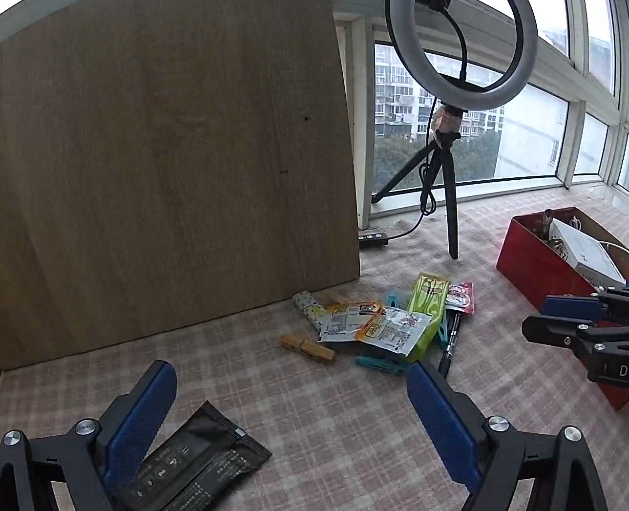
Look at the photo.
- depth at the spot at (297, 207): 0.326 m
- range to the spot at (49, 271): 0.235 m
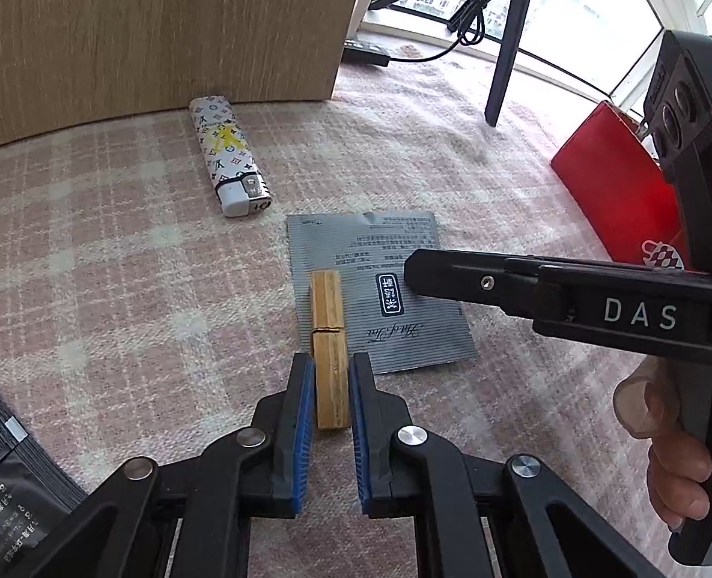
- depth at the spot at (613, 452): 0.171 m
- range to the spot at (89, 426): 0.093 m
